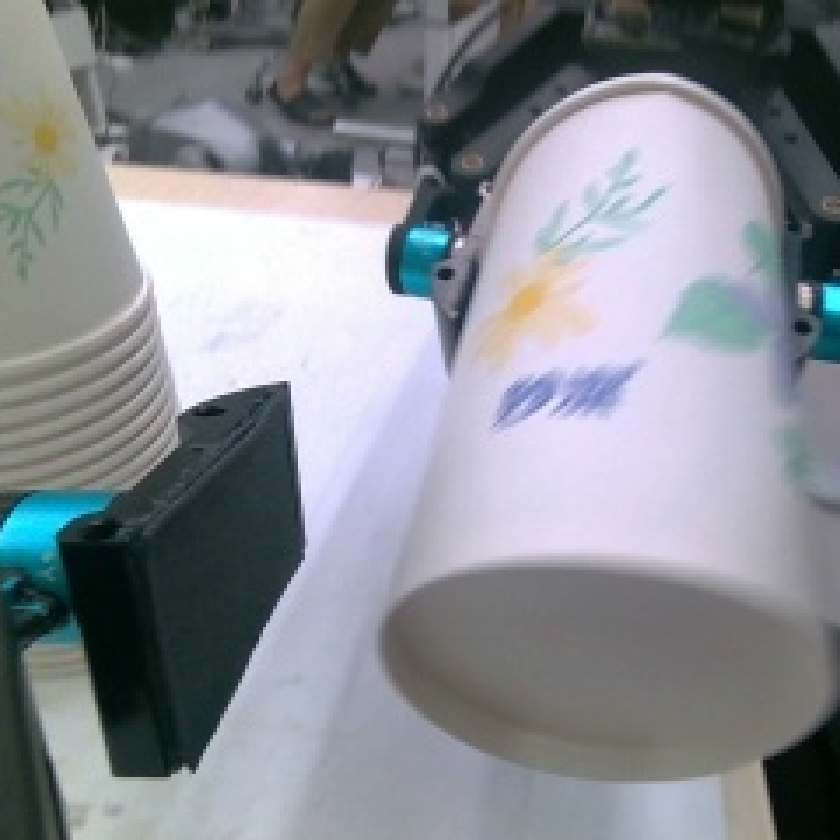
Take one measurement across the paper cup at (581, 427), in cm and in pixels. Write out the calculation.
Actual size ≈ 11.6 cm
Endpoints: (542, 120), (626, 780)
Size in pixels = √((626 - 542)² + (780 - 120)²) = 665 px
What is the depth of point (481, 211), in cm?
16.4
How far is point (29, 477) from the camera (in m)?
0.18
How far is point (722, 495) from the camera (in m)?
0.09
